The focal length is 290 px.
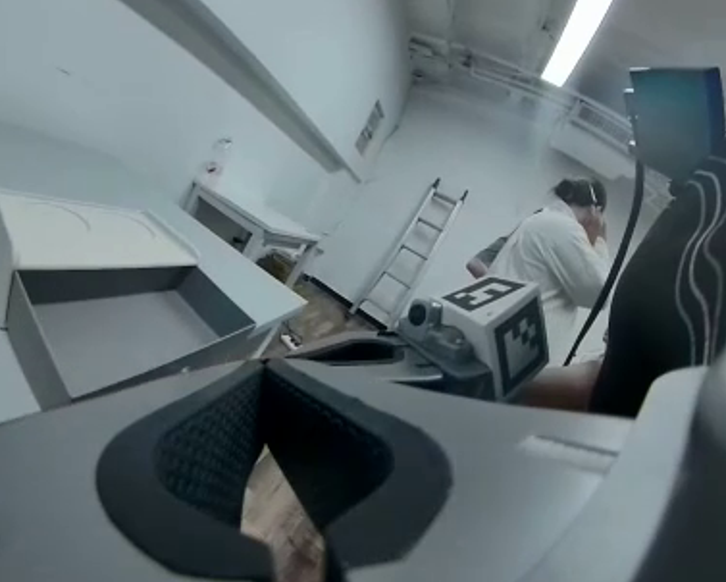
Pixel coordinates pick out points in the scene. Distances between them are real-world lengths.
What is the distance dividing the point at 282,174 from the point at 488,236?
7.150 feet

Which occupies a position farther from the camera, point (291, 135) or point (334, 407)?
point (291, 135)

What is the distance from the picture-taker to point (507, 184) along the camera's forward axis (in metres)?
2.951

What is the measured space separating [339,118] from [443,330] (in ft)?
7.168

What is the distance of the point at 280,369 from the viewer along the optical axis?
102 mm

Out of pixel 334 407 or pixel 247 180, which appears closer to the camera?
pixel 334 407

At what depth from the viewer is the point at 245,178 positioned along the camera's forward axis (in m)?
1.621

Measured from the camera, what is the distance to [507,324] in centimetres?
19.7

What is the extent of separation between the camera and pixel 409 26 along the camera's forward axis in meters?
2.077

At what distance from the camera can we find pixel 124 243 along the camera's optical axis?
0.818ft

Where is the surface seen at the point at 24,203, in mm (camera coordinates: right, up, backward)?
(-342, 73, -158)

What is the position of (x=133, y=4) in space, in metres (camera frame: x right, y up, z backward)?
(-0.723, 0.976, -0.474)

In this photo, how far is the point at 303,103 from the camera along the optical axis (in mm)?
1475

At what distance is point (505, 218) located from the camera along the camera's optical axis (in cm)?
298.7

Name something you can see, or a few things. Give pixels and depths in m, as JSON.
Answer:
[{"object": "ladder", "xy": [418, 251], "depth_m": 3.146}, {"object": "drawer", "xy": [120, 322], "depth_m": 0.240}]

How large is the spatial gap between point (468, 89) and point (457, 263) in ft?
6.312

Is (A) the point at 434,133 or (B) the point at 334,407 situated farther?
(A) the point at 434,133

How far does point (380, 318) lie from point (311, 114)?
221.1 centimetres
